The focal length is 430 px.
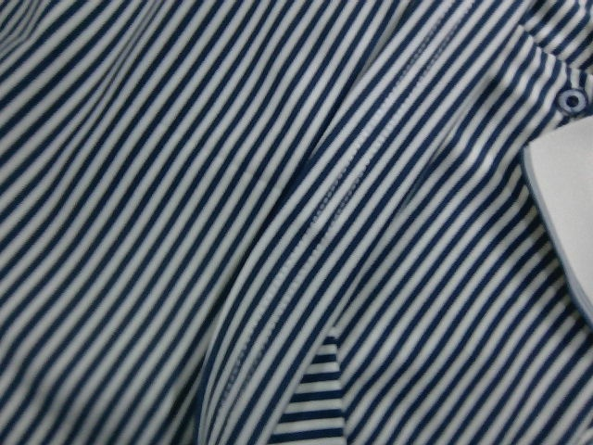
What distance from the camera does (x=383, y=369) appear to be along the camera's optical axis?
15.6 cm

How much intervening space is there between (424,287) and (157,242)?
102 mm

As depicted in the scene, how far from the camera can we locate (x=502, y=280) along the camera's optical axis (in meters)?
0.167

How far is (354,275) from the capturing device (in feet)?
0.519

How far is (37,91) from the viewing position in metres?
0.164

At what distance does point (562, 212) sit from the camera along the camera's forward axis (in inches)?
6.48

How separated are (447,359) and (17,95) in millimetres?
191

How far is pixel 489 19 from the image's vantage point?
0.175 metres

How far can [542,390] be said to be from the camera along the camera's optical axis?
0.159 metres

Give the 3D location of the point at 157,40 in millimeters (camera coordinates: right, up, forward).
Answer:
(-56, 72, 170)

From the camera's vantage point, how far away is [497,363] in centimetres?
16.0

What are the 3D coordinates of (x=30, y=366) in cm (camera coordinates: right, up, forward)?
(-9.3, -5.1, 14.9)

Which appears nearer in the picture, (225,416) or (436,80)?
(225,416)

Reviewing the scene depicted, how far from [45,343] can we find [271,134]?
11.1 cm

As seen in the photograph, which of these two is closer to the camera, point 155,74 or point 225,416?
point 225,416

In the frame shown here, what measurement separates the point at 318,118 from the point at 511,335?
11.2 centimetres

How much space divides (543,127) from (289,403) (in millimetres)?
148

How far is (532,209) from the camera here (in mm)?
171

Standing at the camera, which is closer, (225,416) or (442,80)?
(225,416)

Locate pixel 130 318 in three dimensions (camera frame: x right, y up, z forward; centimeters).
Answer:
(-6.0, -3.5, 15.4)

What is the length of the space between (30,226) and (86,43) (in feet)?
0.245
